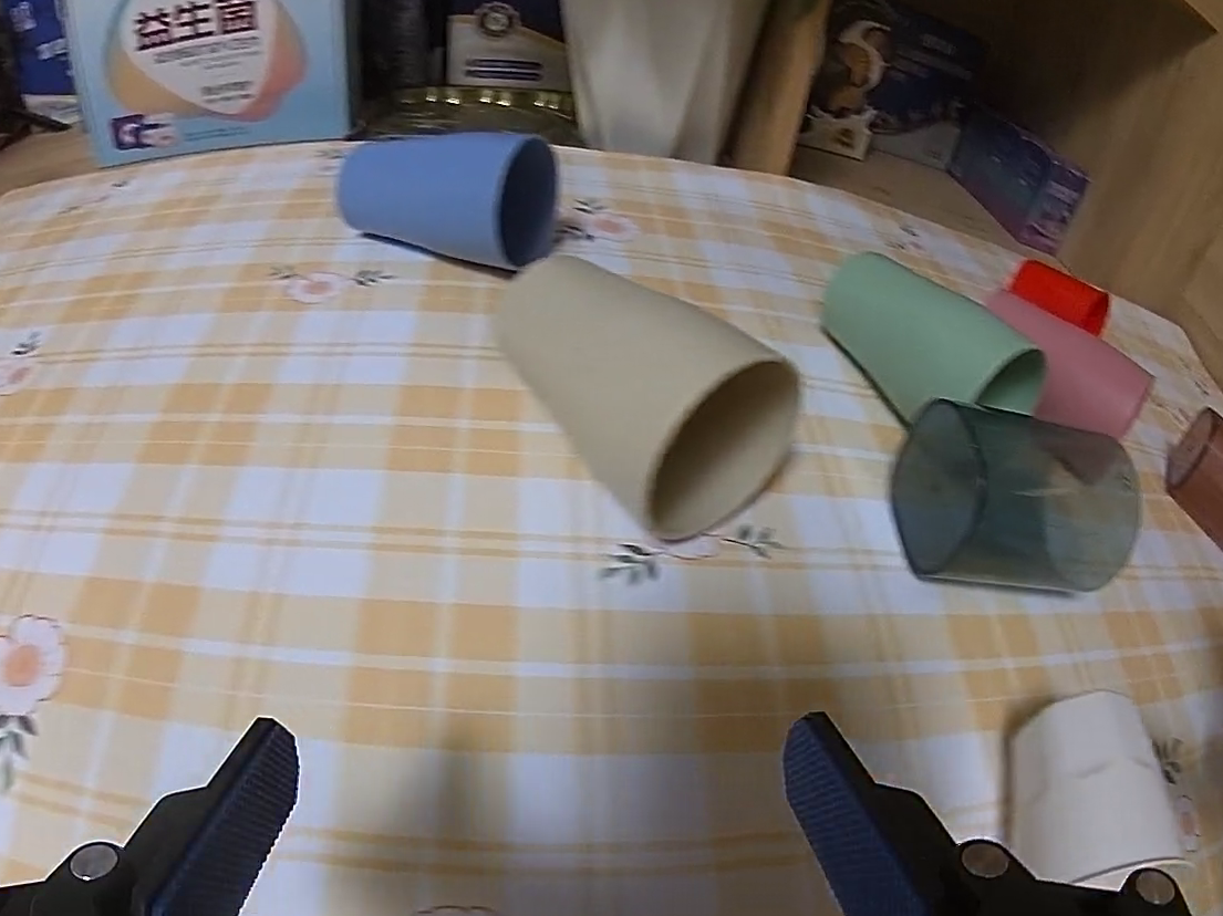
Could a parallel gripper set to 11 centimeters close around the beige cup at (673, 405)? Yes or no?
yes
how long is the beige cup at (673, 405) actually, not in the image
about 11.9 centimeters
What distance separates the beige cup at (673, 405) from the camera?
about 18.7 centimeters
